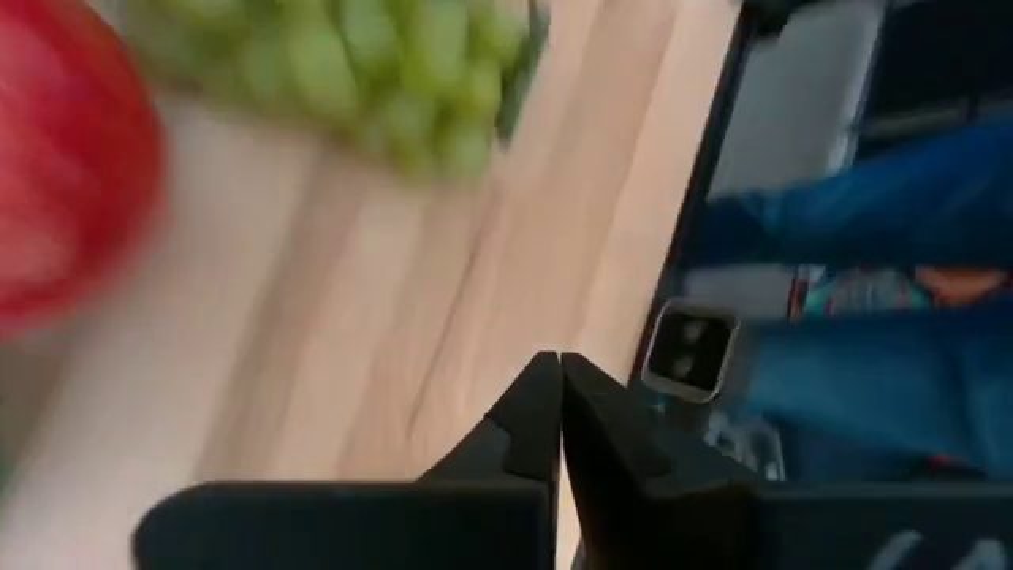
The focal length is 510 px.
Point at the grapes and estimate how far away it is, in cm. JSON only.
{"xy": [364, 72], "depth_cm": 14.4}
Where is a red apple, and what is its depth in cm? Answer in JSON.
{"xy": [65, 174], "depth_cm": 9.2}
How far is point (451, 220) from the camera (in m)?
0.208
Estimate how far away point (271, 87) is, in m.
0.140
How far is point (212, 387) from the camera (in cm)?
16.7
